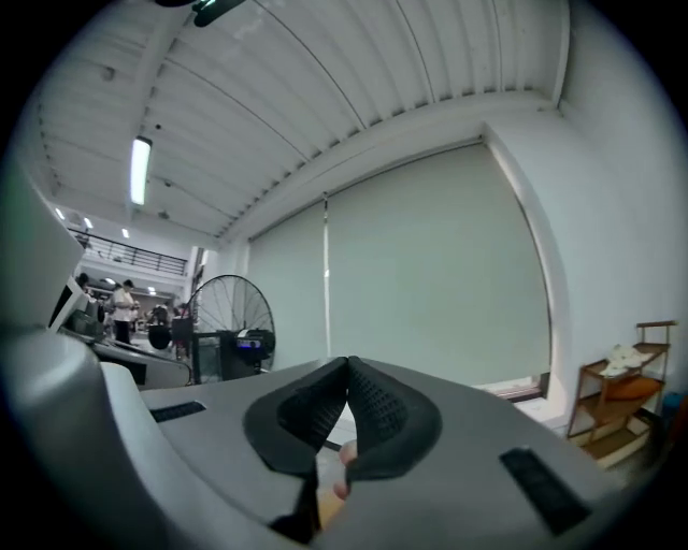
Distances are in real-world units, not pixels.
[INFO] distance point (294, 239) to point (460, 277): 1.9 meters.
[INFO] sensor-to-point (370, 150) distance: 1.4 meters.
[INFO] est. distance point (406, 204) to point (317, 297): 1.3 meters.
